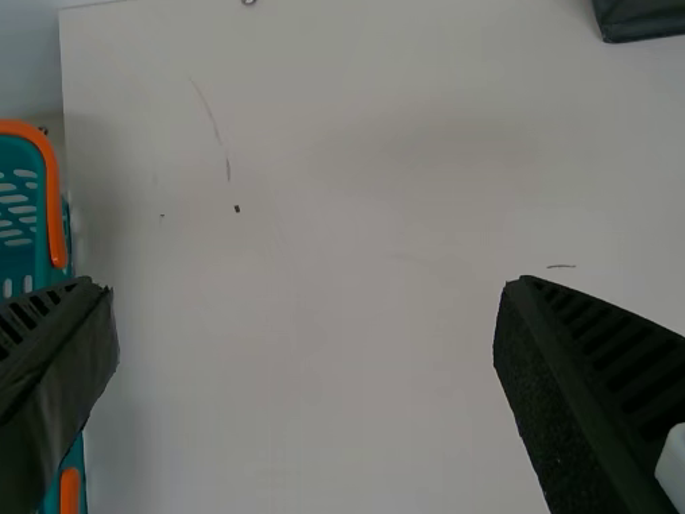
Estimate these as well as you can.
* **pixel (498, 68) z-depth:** 46.2 cm
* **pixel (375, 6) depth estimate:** 47.9 cm
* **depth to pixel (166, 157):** 42.5 cm
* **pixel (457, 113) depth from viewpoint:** 44.6 cm
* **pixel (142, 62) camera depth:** 45.0 cm
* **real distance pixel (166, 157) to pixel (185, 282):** 10.8 cm
